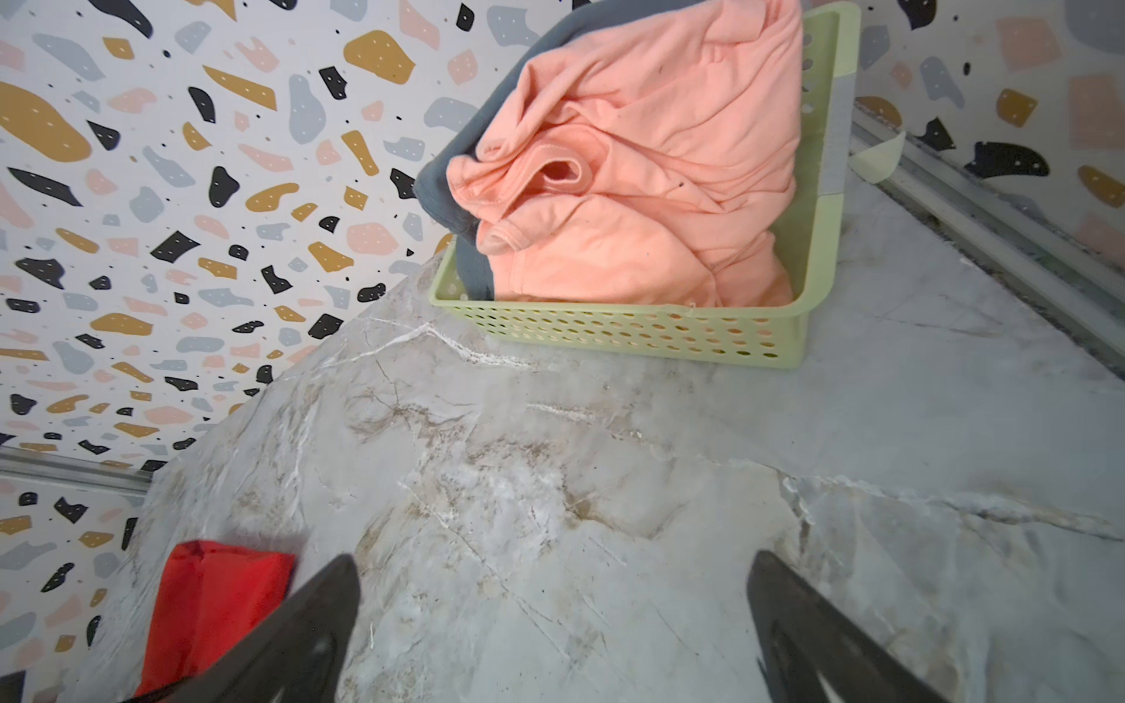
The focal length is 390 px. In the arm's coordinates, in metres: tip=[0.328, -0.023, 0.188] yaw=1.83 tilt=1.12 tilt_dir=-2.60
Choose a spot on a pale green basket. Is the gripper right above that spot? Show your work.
Pale green basket: pixel (728, 335)
Where the gripper would land: (707, 598)
Error right in the image ~ 0.049 m
Error up in the image ~ 0.117 m
Image right, in the arm's axes = (cos(yaw), sin(yaw)) = (cos(1.83), sin(1.83)) = (-0.256, 0.967)
Image up, in the arm's axes = (-sin(yaw), cos(yaw)) = (-0.967, -0.256)
Move = error right * image right + error up * image up = 0.049 * (-0.256, 0.967) + 0.117 * (-0.967, -0.256) = (-0.126, 0.017) m
Goal = tip + move = (0.328, -0.023) + (-0.126, 0.017) = (0.202, -0.006) m
Distance to move = sqrt((-0.126)**2 + 0.017**2) = 0.127 m
Lined up (within 0.02 m)? 0.127 >= 0.02, so no
